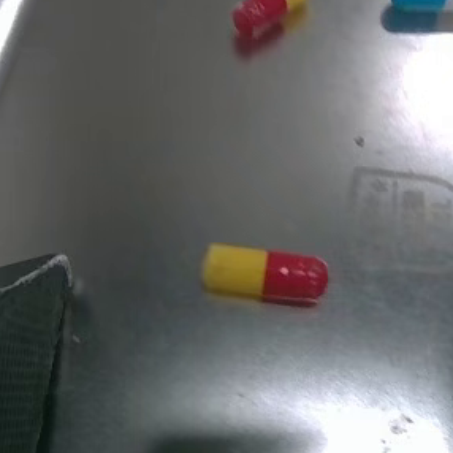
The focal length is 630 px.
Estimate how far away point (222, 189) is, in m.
0.113
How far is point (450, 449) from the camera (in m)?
0.091
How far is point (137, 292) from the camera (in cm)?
10.4
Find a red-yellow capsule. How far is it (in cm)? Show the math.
Pixel: (270, 276)
Edge pixels: (202, 267), (326, 283)
Span in pixels = √((326 - 202)² + (283 - 267)²) = 125 px
Real span ≈ 2.0 cm
Depth = focal length × real span / span in pixels = 630 × 2.0 / 125 = 10.1 cm
